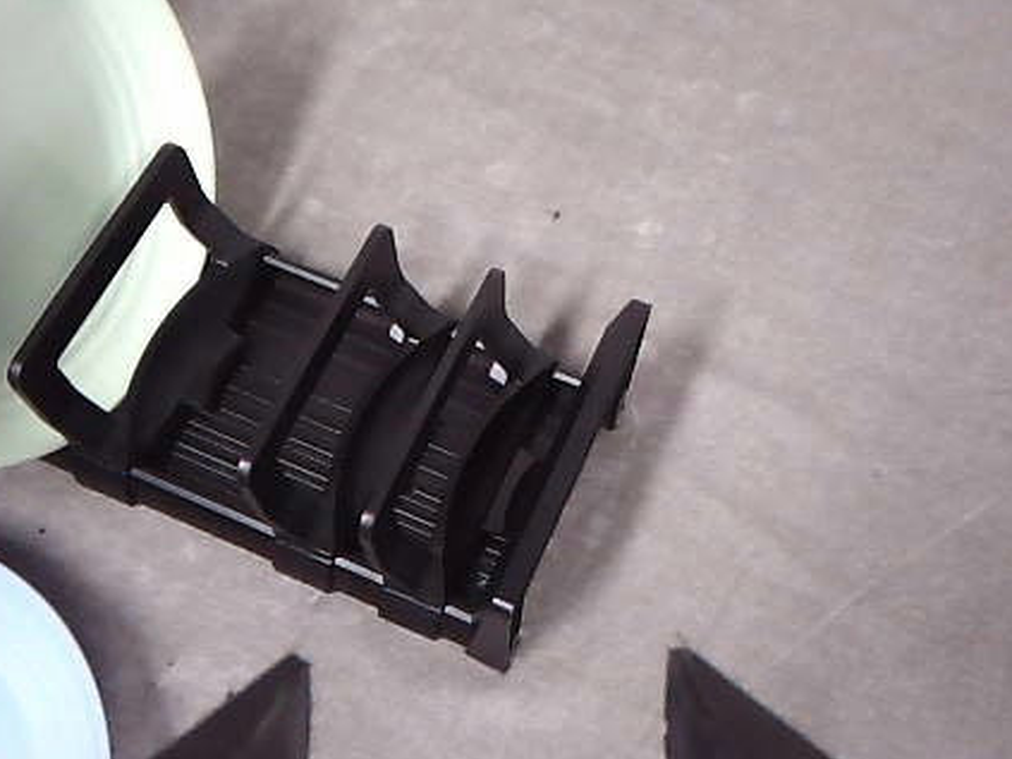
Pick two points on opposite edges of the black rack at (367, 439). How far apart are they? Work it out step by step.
True size: about 18.0 cm
Edge pixels: (75, 268), (570, 485)
Size in pixels = sqrt((570 - 75)^2 + (485 - 268)^2) = 540 px
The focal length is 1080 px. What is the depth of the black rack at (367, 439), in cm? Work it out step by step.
Depth = focal length * true size / size in pixels = 1080 * 18.0 / 540 = 36.0 cm
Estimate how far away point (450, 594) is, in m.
0.37
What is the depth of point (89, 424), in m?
0.38
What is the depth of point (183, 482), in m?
0.39
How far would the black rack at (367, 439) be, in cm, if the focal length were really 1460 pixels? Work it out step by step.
Depth = focal length * true size / size in pixels = 1460 * 18.0 / 540 = 48.7 cm
